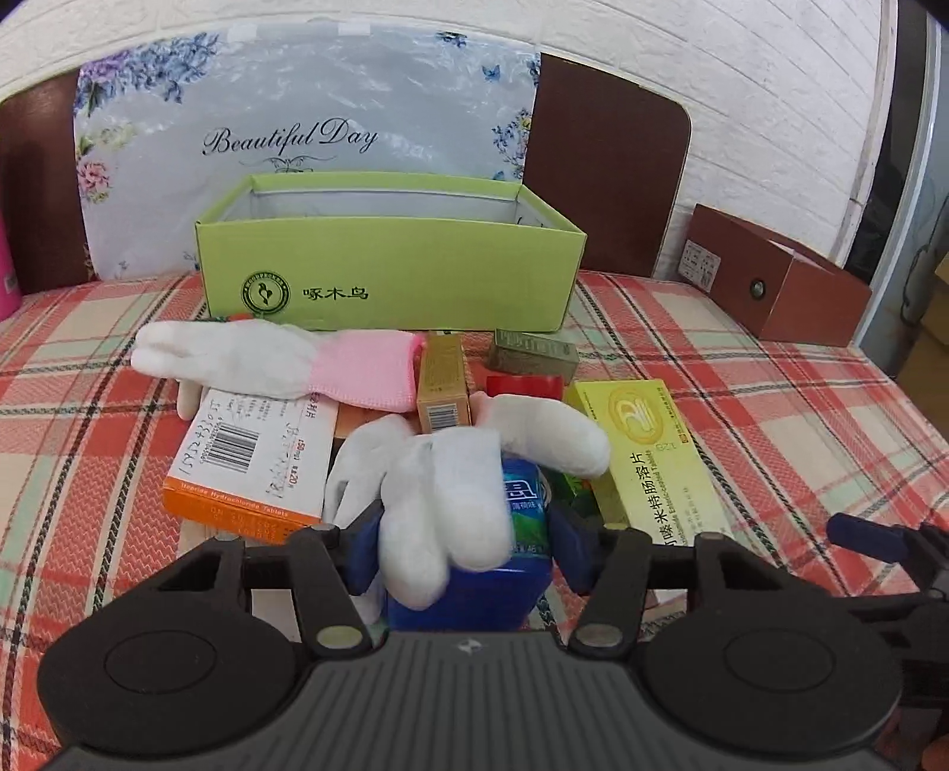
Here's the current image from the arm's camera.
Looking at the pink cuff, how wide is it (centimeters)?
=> That'd be about 5.3 centimeters.
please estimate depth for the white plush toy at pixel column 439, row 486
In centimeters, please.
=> Roughly 13.4 centimeters.
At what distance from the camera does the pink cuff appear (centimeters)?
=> It's roughly 22.5 centimeters from the lens.
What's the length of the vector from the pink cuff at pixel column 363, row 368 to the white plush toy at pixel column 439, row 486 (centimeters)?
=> Roughly 11.1 centimeters.
